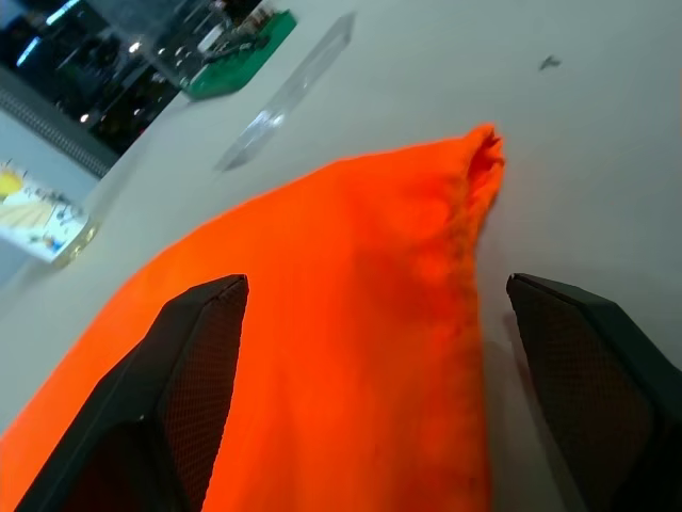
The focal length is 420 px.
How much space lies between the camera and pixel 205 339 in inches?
2.93

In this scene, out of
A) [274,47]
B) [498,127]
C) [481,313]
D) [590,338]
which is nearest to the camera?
[590,338]

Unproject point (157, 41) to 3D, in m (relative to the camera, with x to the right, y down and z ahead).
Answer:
(-0.216, -0.257, 0.493)

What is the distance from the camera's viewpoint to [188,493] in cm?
6.5

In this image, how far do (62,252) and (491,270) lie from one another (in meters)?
0.447

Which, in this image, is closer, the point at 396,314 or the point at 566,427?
the point at 566,427

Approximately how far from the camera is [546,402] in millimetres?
86

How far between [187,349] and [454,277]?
0.072 meters

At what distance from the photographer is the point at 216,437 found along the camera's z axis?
7.9 centimetres

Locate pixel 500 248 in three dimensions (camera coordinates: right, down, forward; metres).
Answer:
(0.046, -0.003, 0.120)

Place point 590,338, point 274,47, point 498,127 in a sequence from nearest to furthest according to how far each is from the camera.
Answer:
point 590,338
point 498,127
point 274,47

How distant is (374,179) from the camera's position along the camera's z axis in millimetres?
142

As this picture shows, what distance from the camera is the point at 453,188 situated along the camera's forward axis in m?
0.124

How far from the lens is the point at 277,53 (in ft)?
1.393

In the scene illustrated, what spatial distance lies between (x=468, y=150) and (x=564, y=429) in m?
0.085

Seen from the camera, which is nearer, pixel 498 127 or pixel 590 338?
pixel 590 338

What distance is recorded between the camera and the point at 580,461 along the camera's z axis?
0.072m

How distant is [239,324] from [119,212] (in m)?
0.388

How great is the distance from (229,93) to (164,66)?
12.3 cm

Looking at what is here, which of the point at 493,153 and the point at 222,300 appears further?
the point at 493,153

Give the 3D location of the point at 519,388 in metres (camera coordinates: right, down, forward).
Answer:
(0.040, 0.029, 0.093)

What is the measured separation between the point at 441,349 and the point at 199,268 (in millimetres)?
119

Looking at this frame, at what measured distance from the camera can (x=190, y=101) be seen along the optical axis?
0.551 meters
